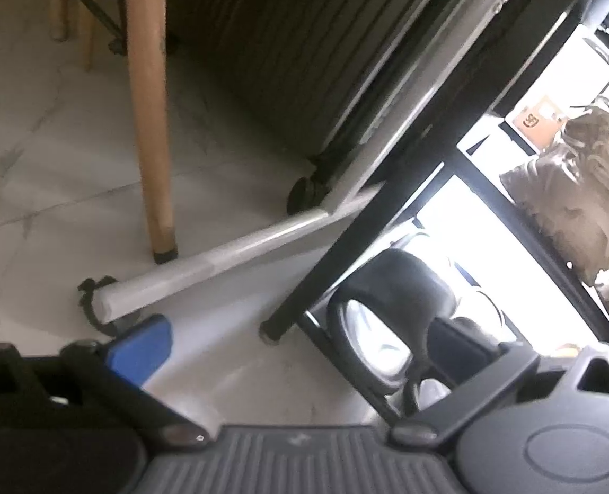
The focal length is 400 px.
From the lens, the surface at <310, 75> is about 427 mm away.
As far as I can tell, the surface at <537, 98> is 2095 mm from the camera.
Looking at the surface at <28, 18> and the surface at <371, 331>, what sits nearer the lens is the surface at <371, 331>.
The 3D distance between the surface at <495, 441> and the surface at <469, 33> comes to 340 mm.
The surface at <469, 33> is at a depth of 288 mm.
The actual distance between the surface at <62, 93> and the surface at <310, 75> is close to 353 mm.
Comparing the surface at <62, 93> and the surface at <495, 441>, the smaller distance from the camera belongs to the surface at <495, 441>.
